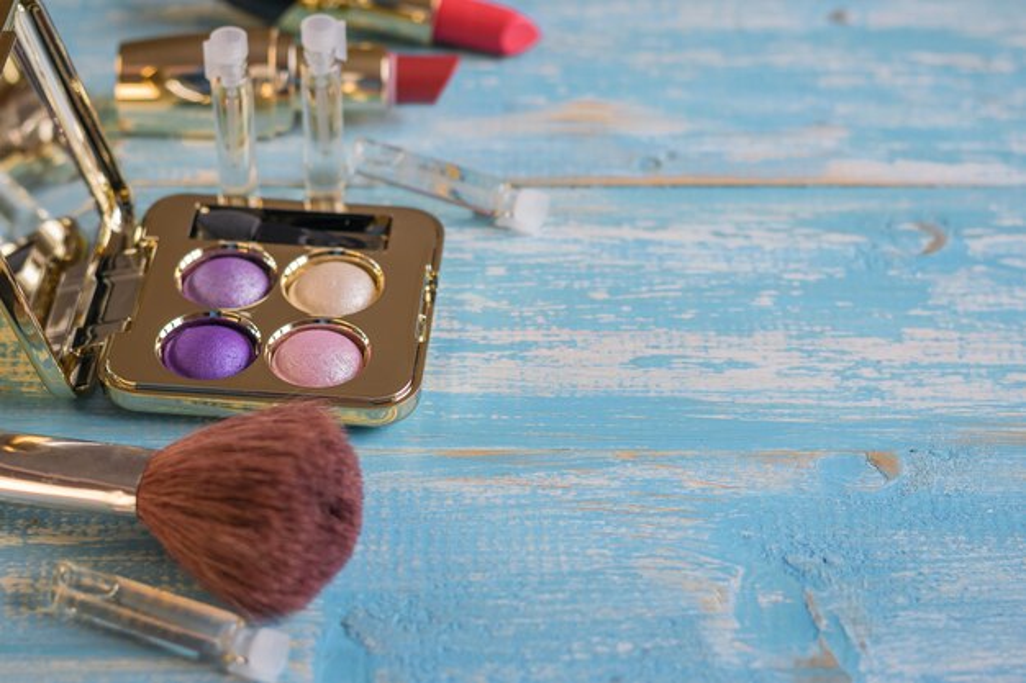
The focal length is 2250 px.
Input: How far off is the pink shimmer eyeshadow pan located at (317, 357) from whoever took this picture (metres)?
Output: 0.424 metres
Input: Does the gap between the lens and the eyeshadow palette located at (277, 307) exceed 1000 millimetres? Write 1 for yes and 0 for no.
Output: 0
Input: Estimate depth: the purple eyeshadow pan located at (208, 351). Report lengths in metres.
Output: 0.425 metres
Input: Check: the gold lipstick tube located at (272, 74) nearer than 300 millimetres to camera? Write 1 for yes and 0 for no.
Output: 0
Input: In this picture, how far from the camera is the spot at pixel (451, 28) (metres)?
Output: 0.524 metres
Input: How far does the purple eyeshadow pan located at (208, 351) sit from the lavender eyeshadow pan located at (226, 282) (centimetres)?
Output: 2.0 centimetres
